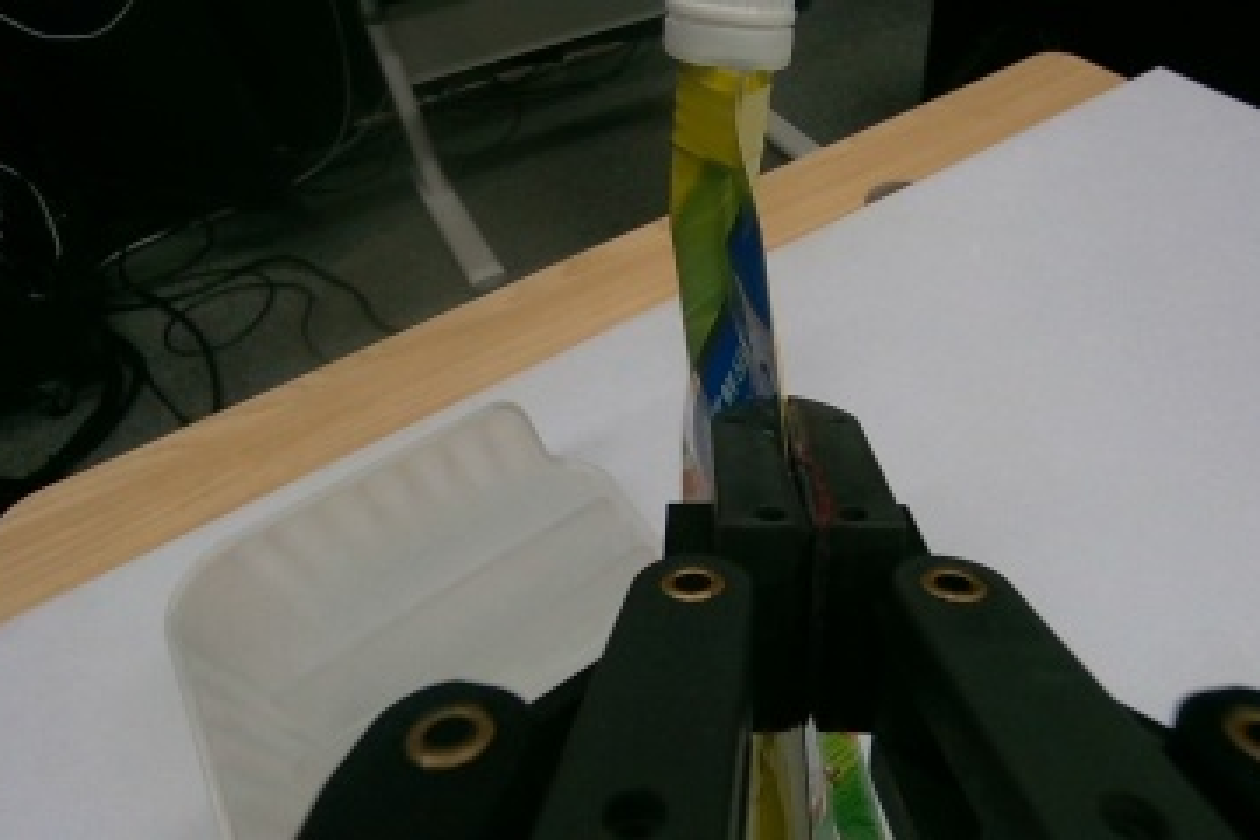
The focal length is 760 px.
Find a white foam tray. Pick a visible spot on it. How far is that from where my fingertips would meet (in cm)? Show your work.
Where the fingertips would meet: pixel (768, 470), depth ~ 11.4 cm
White foam tray: pixel (383, 579), depth ~ 28.0 cm
Ahead = object depth - fingertip depth = 28.0 - 11.4 = 16.6 cm
Right of the fingertips ~ -12.8 cm
Down from the fingertips ~ 5.1 cm
Distance = sqrt(ahead**2 + right**2 + down**2) = sqrt(16.6**2 + (-12.8)**2 + 5.1**2) = 21.6 cm
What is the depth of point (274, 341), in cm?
141.7
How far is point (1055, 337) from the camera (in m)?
0.395
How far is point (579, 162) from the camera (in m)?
1.657
